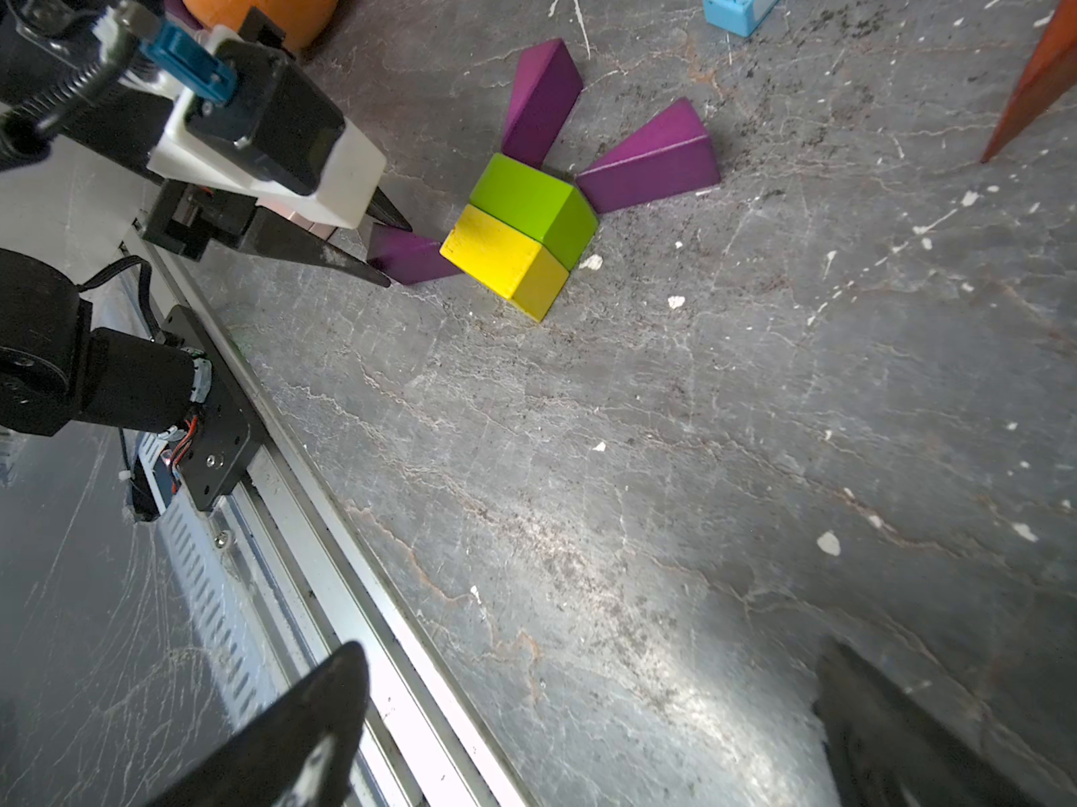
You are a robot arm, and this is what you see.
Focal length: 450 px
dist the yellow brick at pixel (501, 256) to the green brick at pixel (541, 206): 3 cm
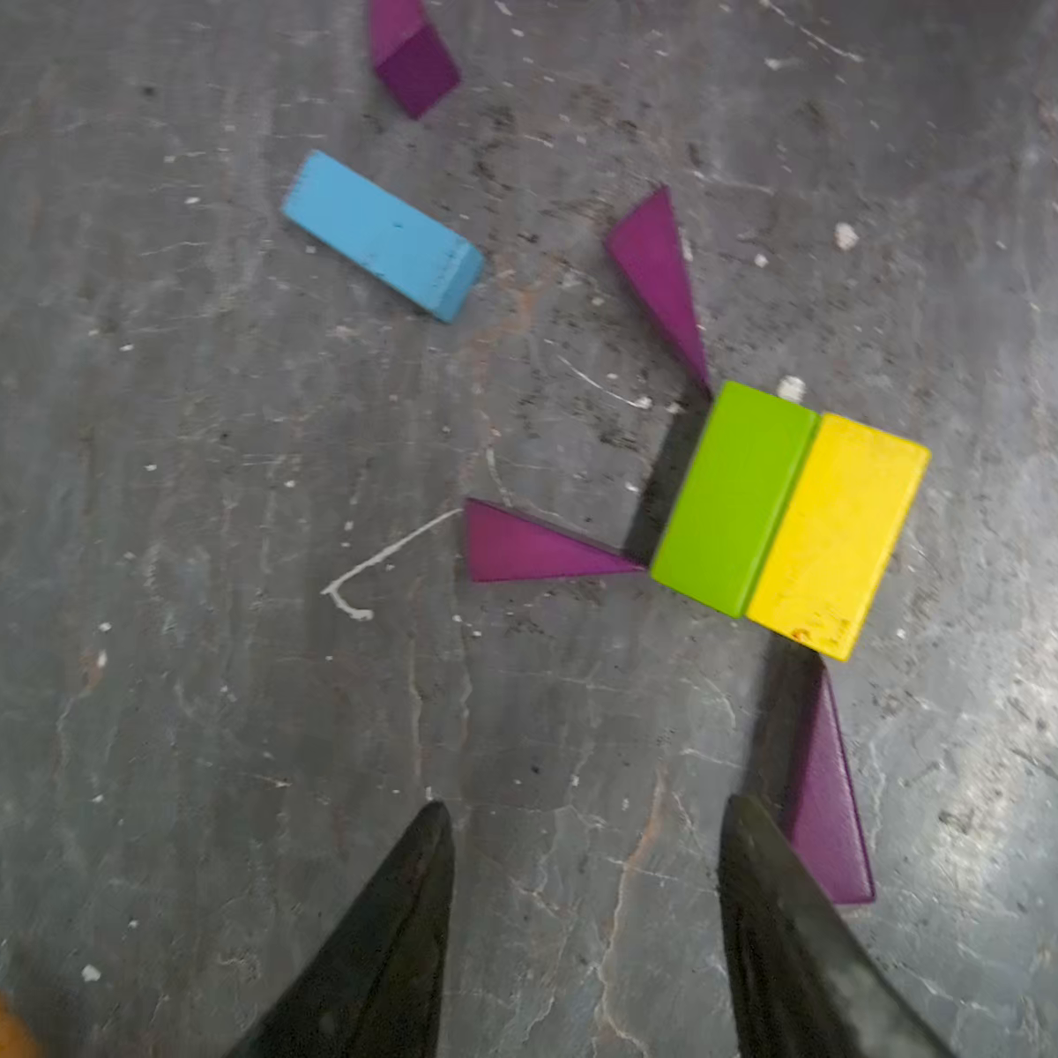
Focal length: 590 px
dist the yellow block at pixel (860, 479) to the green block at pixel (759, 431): 3 cm
